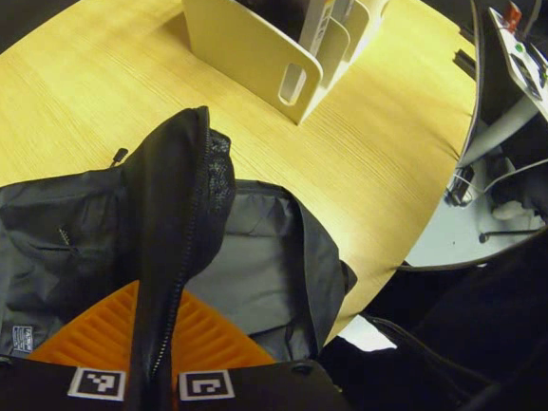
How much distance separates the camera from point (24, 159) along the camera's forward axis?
329mm

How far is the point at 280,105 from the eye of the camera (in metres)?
0.409

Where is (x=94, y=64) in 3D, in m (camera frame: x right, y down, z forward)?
(-0.276, -0.266, 0.380)

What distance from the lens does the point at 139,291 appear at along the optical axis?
0.112m

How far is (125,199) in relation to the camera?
29.6 cm

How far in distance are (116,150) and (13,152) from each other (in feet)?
0.589

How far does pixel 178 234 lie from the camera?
0.119 m

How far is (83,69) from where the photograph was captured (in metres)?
0.375

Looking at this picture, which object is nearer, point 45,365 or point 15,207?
point 45,365

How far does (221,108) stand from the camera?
0.404 meters

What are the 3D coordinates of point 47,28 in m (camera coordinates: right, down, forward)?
(-0.407, -0.403, 0.373)

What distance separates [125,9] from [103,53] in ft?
0.450

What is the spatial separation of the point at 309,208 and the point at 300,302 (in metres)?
0.135

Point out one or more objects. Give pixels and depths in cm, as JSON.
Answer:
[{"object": "pale wooden table", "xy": [103, 79], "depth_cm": 37.8}, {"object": "black fabric schoolbag", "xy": [56, 259], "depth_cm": 26.0}]

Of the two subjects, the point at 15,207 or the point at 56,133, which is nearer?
the point at 15,207

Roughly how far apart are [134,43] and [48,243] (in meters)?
0.394

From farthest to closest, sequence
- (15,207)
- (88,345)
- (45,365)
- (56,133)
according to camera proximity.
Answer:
(56,133) → (15,207) → (88,345) → (45,365)

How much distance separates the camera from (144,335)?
0.090m
